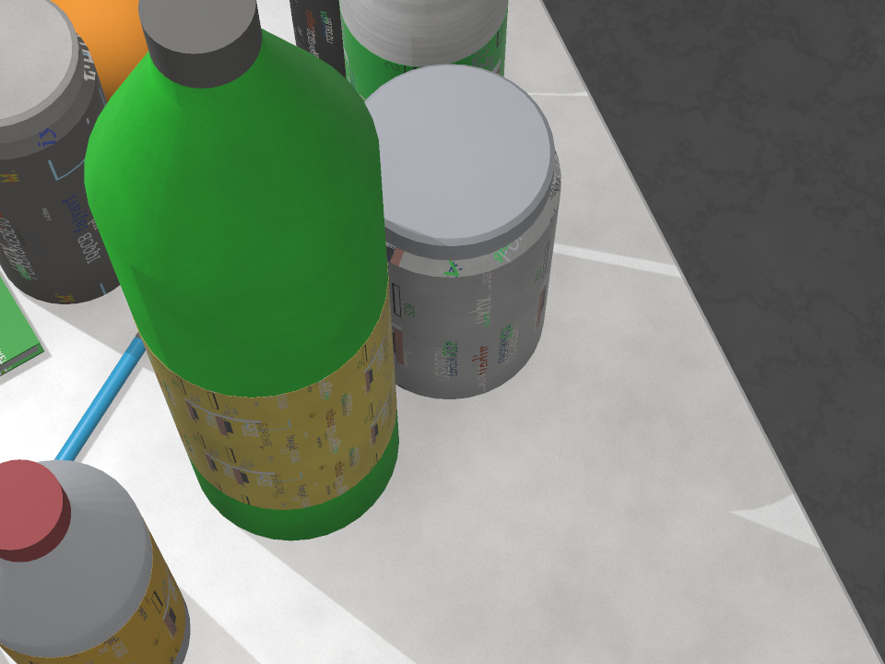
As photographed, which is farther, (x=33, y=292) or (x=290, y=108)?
(x=33, y=292)

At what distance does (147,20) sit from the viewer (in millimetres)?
426

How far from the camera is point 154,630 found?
0.612 meters

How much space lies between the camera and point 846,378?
5.643 feet

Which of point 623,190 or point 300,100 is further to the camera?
point 623,190

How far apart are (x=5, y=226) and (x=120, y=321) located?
3.23 inches

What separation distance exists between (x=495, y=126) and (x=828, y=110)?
4.330 ft

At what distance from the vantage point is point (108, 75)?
72.7 centimetres

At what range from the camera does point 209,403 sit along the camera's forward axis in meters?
0.564

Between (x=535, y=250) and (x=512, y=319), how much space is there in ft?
0.156

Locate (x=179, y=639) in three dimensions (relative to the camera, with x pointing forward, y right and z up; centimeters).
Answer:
(65.3, -10.2, -12.0)

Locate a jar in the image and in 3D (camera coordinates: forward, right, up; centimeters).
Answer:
(465, 226), at (59.3, 0.8, 3.7)

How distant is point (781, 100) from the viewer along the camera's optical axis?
1.859 metres

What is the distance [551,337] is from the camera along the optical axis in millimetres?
731

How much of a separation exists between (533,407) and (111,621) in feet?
0.731

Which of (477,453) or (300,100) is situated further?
(477,453)

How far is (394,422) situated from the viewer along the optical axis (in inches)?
26.27

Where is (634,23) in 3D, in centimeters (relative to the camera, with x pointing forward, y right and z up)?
(190.2, 21.8, 34.9)
